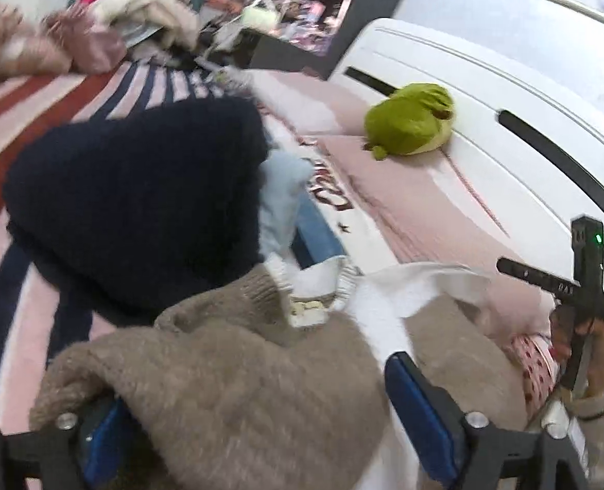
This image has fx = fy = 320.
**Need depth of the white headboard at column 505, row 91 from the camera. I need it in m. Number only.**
0.760

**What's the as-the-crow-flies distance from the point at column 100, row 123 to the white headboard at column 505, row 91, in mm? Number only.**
1057

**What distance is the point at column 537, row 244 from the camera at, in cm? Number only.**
66.1

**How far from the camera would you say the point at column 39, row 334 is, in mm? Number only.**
168

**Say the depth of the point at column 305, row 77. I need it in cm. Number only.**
127.2

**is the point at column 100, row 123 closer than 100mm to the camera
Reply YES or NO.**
NO.

